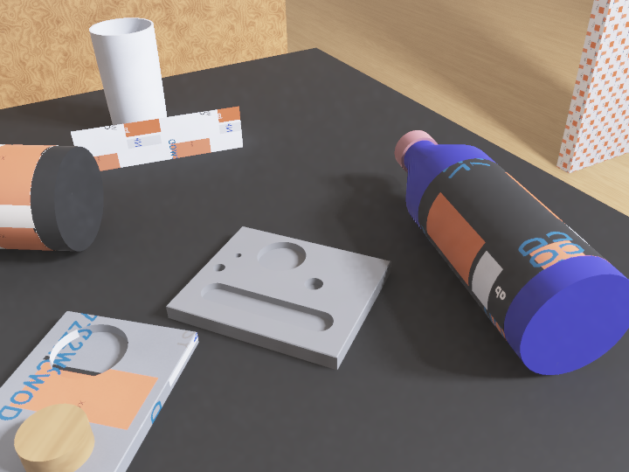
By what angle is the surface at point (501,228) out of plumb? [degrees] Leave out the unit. 59
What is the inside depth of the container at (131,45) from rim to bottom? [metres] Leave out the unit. 0.085
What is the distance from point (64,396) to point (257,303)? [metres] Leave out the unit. 0.112
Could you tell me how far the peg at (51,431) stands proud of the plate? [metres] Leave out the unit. 0.013
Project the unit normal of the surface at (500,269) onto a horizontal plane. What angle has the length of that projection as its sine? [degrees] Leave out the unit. 58
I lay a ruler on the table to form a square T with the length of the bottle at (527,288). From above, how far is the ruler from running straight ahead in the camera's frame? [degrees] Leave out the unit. 74
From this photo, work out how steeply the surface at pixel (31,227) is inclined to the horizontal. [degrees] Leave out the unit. 89
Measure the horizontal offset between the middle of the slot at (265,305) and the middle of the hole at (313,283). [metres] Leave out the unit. 0.033
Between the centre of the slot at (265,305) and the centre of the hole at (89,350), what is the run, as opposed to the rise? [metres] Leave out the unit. 0.095
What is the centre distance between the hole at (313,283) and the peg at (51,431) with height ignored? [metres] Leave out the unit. 0.158
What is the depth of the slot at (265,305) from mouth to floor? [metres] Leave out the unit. 0.005
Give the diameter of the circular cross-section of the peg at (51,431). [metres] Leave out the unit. 0.030
